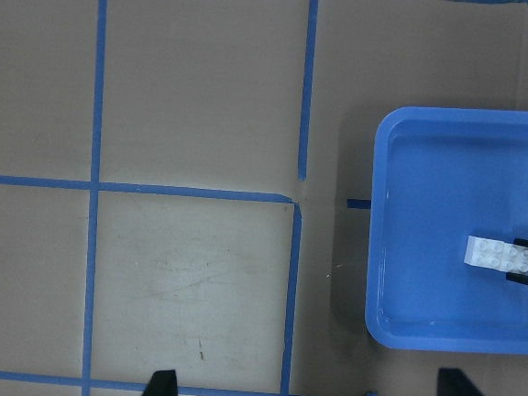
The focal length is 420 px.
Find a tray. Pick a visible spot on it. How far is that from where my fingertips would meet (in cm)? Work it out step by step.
Where the fingertips would meet: at (309, 373), depth ~ 16.0 cm
Tray: at (421, 183), depth ~ 48.8 cm
Forward = object depth - fingertip depth = 48.8 - 16.0 = 32.8 cm
Right of the fingertips ~ 15.3 cm
Down from the fingertips ~ -9.9 cm
Distance = sqrt(forward**2 + right**2 + down**2) = sqrt(32.8**2 + 15.3**2 + (-9.9)**2) = 37.5 cm
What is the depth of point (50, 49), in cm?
49.0
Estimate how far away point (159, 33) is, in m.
0.487
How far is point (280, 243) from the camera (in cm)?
49.9
